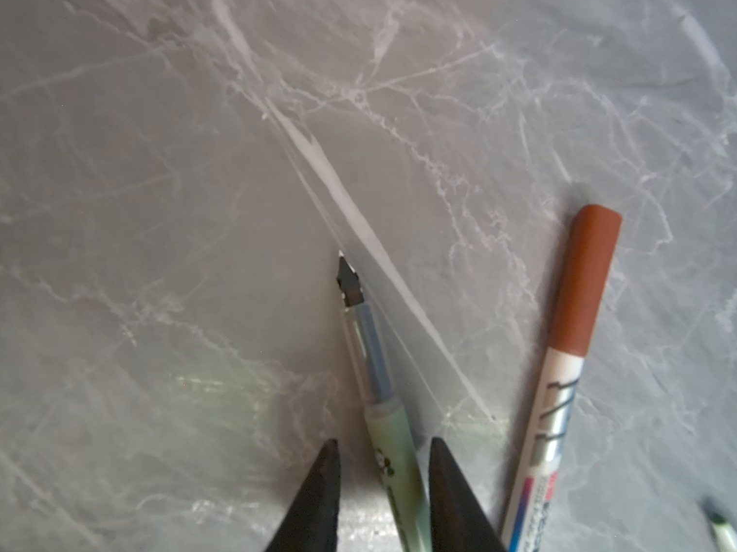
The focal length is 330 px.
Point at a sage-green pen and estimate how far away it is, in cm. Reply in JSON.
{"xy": [401, 479], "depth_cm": 9.2}
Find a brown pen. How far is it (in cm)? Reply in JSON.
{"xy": [560, 383], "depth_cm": 9.7}
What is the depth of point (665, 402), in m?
0.110
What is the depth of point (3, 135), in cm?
9.0
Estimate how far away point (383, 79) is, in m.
0.099
